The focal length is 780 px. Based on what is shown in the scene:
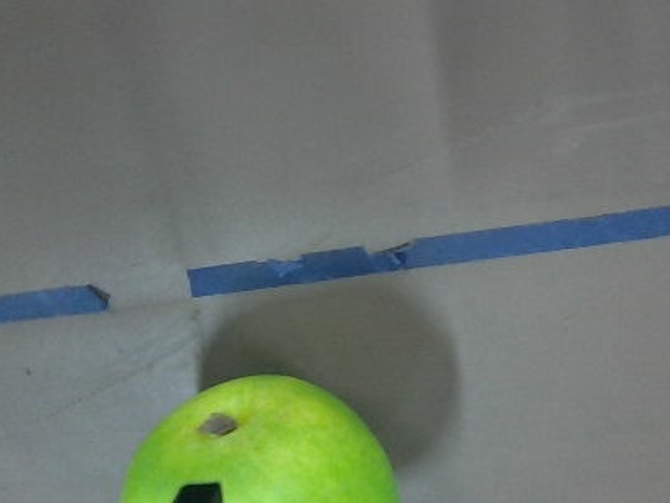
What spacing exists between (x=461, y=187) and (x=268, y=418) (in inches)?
3.48

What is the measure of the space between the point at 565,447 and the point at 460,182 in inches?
3.90

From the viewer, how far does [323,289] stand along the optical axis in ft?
0.830

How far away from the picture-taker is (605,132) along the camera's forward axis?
22.3cm

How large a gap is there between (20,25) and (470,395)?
18.2 centimetres

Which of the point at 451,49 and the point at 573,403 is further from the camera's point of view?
the point at 573,403

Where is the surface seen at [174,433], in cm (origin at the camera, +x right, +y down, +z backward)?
(-4.6, 5.2, -23.1)

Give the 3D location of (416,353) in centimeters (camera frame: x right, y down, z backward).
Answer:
(2.7, 3.4, -25.6)

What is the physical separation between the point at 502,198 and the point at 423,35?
0.054 metres

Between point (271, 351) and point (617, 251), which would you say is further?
point (271, 351)

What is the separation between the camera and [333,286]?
0.826 feet

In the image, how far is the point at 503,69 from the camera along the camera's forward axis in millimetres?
221

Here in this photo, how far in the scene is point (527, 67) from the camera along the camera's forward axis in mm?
220

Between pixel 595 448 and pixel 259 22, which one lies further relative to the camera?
pixel 595 448

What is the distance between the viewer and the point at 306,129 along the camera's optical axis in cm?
23.5

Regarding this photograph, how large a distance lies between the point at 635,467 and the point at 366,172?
13.6 centimetres

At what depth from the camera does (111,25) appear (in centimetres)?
23.3

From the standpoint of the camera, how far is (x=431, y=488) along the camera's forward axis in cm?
27.3

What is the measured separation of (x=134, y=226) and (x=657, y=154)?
164 mm

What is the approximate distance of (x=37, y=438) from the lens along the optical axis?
0.944ft

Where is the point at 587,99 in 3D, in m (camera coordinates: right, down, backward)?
(0.074, -0.044, -0.220)
